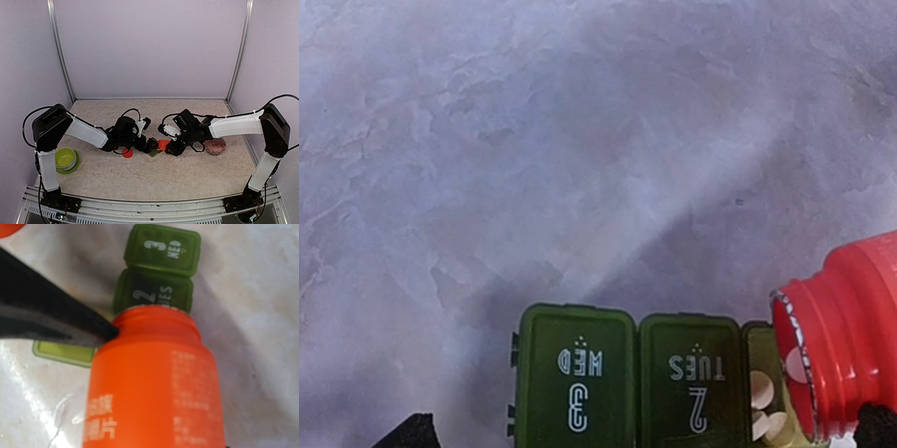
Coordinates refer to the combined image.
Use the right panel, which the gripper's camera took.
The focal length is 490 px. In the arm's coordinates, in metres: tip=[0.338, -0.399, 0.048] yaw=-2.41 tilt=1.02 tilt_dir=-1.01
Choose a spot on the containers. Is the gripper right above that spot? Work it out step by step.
Containers: pixel (613, 391)
Where the gripper would land: (633, 445)
Error right in the image: about -0.005 m
Error up in the image: about 0.012 m
Image right, in the arm's axes = (cos(yaw), sin(yaw)) = (cos(-2.41), sin(-2.41)) = (-0.744, -0.668)
Image up, in the arm's axes = (-sin(yaw), cos(yaw)) = (0.668, -0.744)
Move = error right * image right + error up * image up = -0.005 * (-0.744, -0.668) + 0.012 * (0.668, -0.744) = (0.012, -0.006) m
New position = tip + move = (0.338, -0.399) + (0.012, -0.006) = (0.350, -0.405) m
Distance to move = sqrt(0.012^2 + (-0.006)^2) = 0.013 m
Lined up (within 0.02 m)? 0.013 < 0.02, so yes
